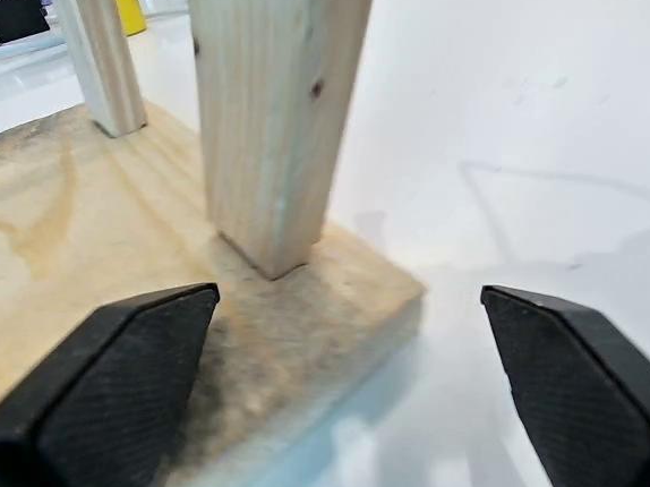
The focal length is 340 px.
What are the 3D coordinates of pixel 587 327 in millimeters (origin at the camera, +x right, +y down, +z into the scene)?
(48, 15, 59)

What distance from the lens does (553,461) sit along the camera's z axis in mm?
62

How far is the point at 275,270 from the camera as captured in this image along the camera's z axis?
4.24 inches

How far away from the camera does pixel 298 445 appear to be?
9.3 centimetres

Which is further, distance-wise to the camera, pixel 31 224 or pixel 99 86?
pixel 99 86

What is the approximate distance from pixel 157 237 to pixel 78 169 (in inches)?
3.04

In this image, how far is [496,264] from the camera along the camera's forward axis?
137 millimetres

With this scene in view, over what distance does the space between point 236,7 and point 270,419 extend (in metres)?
0.095

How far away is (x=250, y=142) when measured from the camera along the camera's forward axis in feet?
0.326

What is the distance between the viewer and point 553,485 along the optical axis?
6.1cm

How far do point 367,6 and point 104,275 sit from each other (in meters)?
0.112

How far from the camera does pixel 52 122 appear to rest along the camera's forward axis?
0.702ft

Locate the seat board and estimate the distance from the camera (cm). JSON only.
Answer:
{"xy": [68, 235], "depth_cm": 13.7}

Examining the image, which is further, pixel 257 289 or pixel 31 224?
pixel 31 224

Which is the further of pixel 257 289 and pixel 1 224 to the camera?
pixel 1 224

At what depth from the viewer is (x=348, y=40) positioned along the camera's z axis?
3.21 inches

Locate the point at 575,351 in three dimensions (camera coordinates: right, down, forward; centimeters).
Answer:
(4.5, 1.9, 5.7)

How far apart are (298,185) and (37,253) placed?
10.4 centimetres
